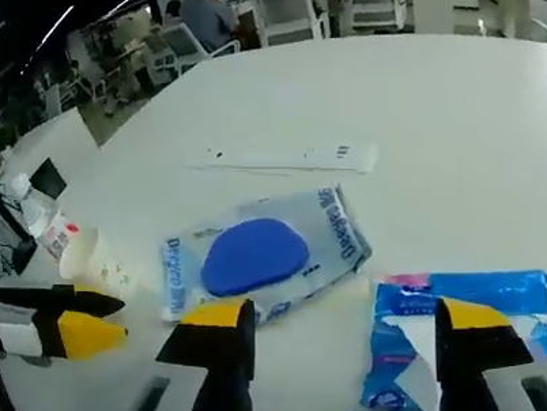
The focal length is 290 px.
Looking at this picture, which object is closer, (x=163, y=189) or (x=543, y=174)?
(x=543, y=174)

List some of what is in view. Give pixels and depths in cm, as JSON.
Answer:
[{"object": "tissue pack", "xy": [399, 344], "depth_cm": 14.8}]

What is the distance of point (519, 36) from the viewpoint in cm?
176.4

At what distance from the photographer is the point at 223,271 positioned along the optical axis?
10.90 inches

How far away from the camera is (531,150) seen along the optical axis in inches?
10.10

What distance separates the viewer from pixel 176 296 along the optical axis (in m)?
0.277

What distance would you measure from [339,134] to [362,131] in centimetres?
3.4

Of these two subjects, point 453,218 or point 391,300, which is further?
point 453,218

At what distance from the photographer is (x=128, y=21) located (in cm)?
376.0

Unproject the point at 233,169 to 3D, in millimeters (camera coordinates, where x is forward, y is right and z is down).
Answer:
(419, -60, -52)

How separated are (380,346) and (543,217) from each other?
22.4cm

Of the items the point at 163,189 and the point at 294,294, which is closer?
the point at 294,294

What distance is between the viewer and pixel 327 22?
223.3 centimetres

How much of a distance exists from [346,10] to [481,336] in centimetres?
296.7

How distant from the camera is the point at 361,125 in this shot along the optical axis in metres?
0.399

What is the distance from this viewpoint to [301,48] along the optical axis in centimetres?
79.0

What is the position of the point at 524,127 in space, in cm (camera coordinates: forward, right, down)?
(28.5, 35.5, -10.7)

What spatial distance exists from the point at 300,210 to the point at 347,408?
0.641 ft
